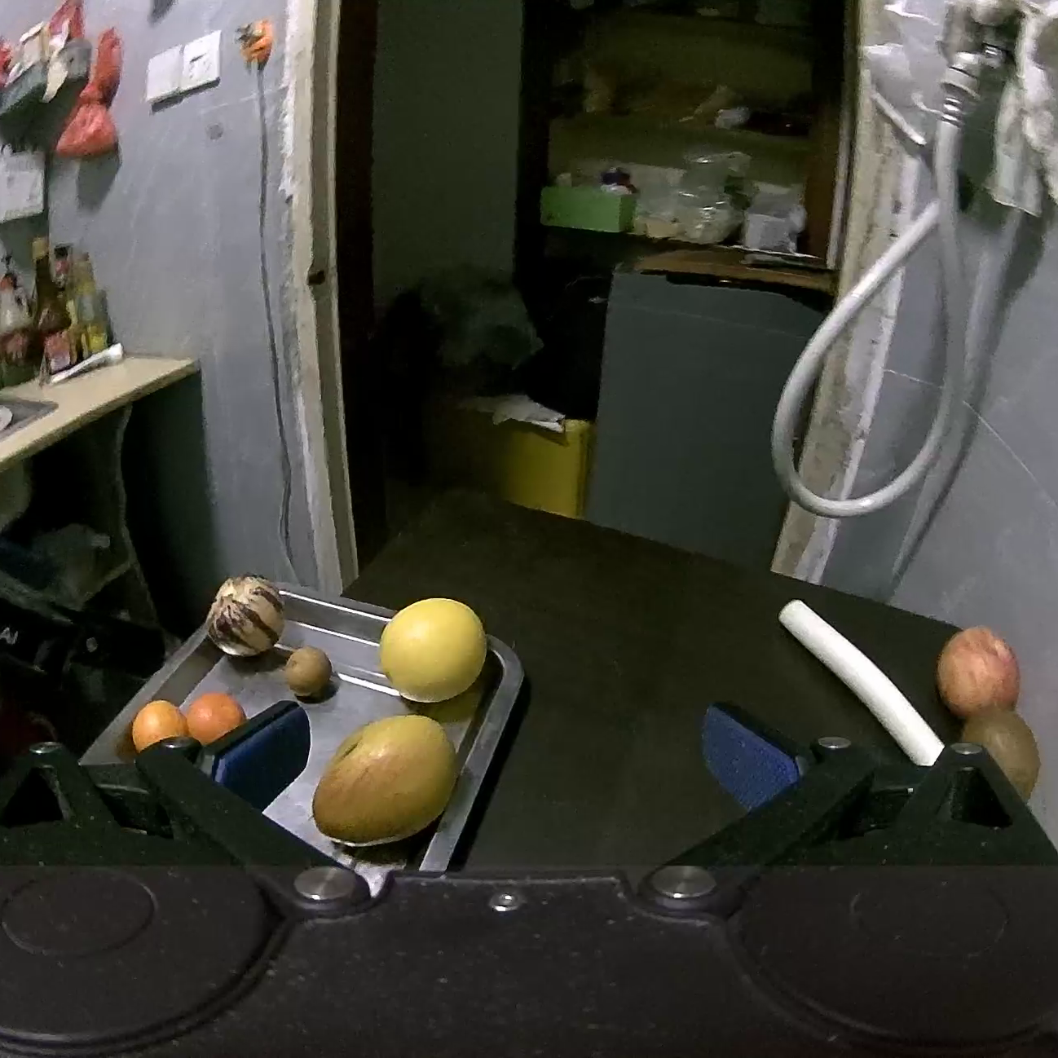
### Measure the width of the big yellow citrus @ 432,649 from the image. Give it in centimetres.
6.1 centimetres.

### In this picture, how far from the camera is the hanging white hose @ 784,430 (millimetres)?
528 millimetres.

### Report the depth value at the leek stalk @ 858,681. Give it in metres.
0.345 metres.

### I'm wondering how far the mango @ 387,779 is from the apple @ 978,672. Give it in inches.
14.5 inches.

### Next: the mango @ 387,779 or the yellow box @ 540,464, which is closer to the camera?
The mango.

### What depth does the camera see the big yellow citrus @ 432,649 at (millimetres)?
327 millimetres.

